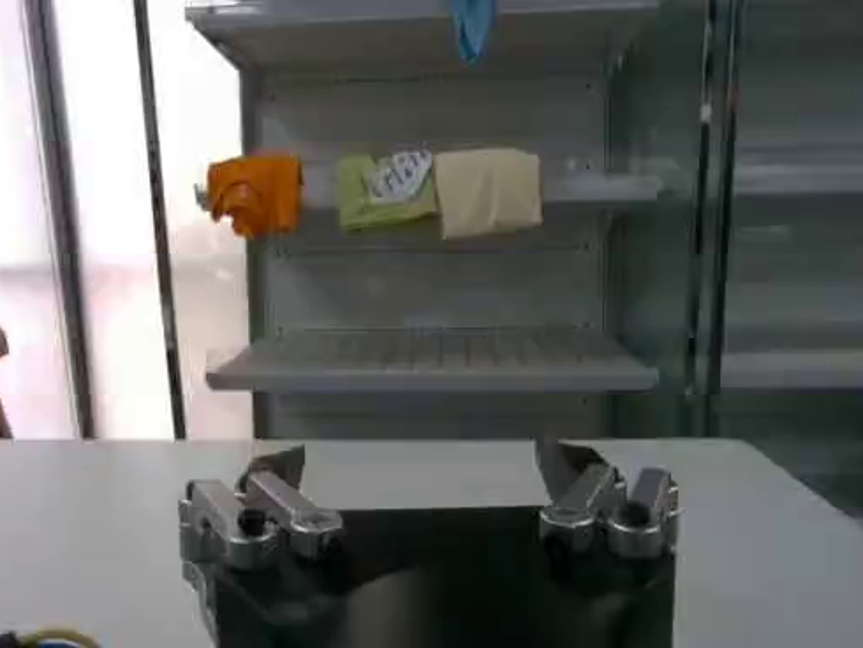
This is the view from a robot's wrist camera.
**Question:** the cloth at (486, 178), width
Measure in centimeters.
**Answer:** 18.5 centimeters

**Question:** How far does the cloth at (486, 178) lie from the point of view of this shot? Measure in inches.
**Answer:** 42.5 inches

